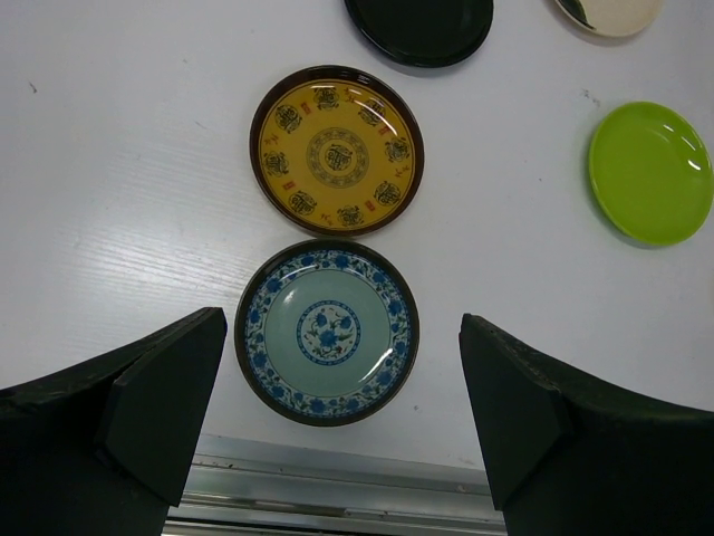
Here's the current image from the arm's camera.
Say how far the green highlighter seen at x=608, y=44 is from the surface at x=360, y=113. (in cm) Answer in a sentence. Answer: I don't see any green highlighter in this image.
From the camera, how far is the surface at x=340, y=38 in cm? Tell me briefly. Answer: Roughly 40.0 centimeters from the viewpoint.
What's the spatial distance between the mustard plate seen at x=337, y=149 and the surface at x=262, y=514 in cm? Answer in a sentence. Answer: The distance is about 30.8 centimeters.
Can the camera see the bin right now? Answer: No
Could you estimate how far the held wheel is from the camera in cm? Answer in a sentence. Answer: I can't spot any held wheel.
